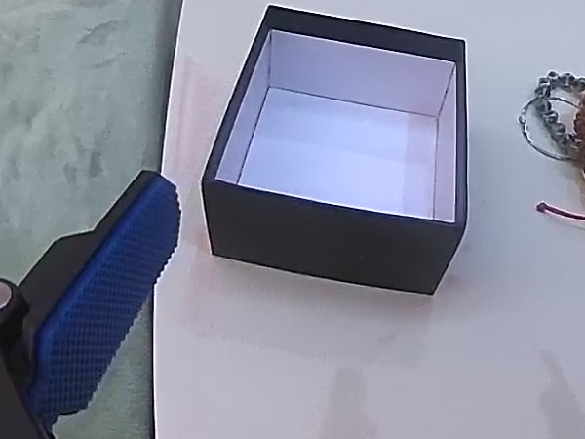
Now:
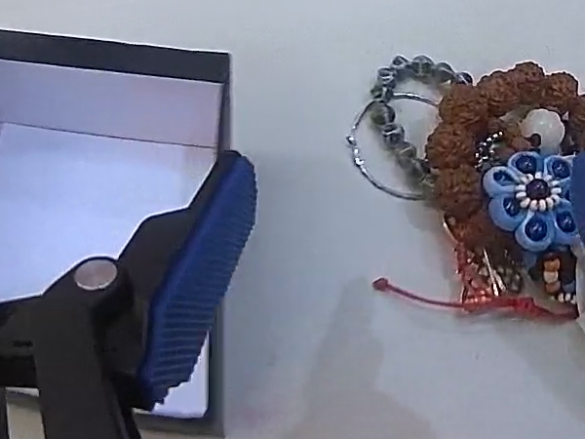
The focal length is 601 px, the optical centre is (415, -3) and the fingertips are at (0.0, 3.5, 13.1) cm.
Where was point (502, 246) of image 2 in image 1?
out of view
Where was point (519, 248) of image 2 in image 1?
out of view
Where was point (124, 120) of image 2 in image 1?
[369, 88]
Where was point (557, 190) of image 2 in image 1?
out of view
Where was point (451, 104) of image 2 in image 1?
out of view
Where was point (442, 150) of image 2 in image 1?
out of view
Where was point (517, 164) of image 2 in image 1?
out of view
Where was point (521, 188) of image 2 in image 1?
out of view
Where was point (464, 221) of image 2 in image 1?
out of view
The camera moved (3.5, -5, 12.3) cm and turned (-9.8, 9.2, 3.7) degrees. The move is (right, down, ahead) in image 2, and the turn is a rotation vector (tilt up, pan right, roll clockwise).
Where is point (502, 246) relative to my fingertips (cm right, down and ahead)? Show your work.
Same point in image 1: out of view, so can't triangulate
Depth ~ 20.3 cm
Right of the camera ~ 3.2 cm
Down from the camera ~ 9.0 cm
From the fingertips = (right, down, depth) - fingertips = (3.2, 9.0, 20.3) - (0.0, 3.5, 13.1) = (3.2, 5.5, 7.2) cm
Between the fingers? no
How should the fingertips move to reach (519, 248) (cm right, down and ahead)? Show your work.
Same point in image 1: out of view, so can't triangulate
Depth ~ 19.9 cm
Right of the camera ~ 3.7 cm
Down from the camera ~ 8.9 cm
From the fingertips = (right, down, depth) - fingertips = (3.7, 8.9, 19.9) - (0.0, 3.5, 13.1) = (3.7, 5.4, 6.8) cm
Between the fingers? no
